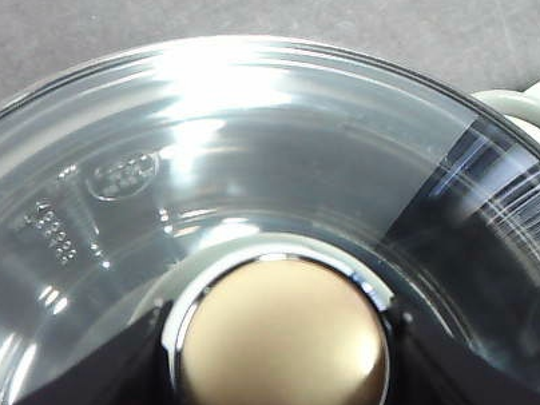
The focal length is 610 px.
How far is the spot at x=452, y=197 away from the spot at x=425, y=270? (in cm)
3.1 centimeters
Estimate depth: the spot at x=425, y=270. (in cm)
22.6 centimeters
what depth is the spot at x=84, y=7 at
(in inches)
15.5 inches
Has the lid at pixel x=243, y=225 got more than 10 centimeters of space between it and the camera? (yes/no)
yes
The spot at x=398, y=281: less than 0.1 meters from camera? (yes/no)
no
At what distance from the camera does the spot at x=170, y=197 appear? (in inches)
8.9 inches
